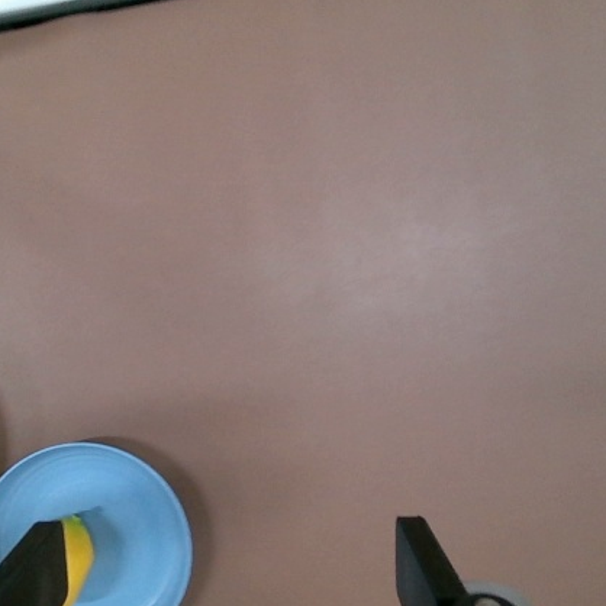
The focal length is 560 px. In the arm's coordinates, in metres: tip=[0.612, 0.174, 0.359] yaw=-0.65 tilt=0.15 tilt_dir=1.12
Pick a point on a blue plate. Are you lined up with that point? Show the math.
Blue plate: at (132, 593)
Going straight down, the gripper lands at: (267, 395)
Offset right in the picture: about -0.128 m
Offset up in the picture: about -0.182 m
Picture right, in the arm's axes = (cos(yaw), sin(yaw)) = (cos(-0.65), sin(-0.65)) = (0.796, -0.605)
Picture up, in the arm's axes = (-sin(yaw), cos(yaw)) = (0.605, 0.796)
Move = offset right * picture right + offset up * picture up = -0.128 * (0.796, -0.605) + (-0.182) * (0.605, 0.796) = (-0.212, -0.067) m
New position = tip + move = (0.612, 0.174) + (-0.212, -0.067) = (0.400, 0.107) m
Length of the move = sqrt((-0.212)^2 + (-0.067)^2) = 0.222 m
Lined up (within 0.02 m)? 0.222 >= 0.02, so no
